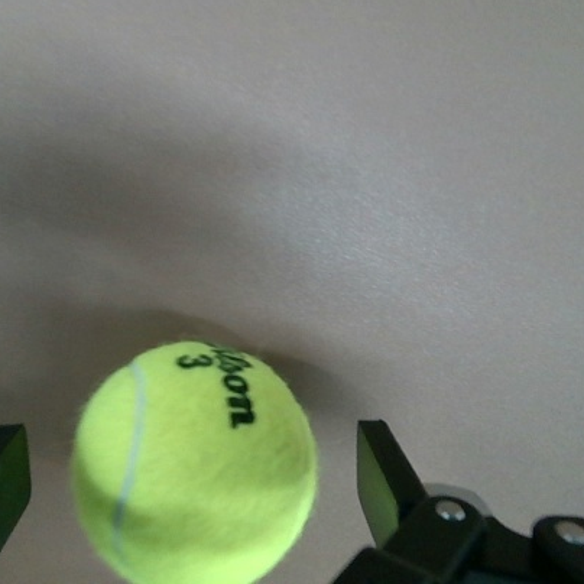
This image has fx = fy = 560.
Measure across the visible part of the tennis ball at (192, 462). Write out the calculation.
True size ≈ 6.8 cm
Edges: (71, 462), (317, 462)
Apparent size = 317 - 71 = 246 px
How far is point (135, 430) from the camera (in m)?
0.143
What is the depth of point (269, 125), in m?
0.188
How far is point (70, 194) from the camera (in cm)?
18.7
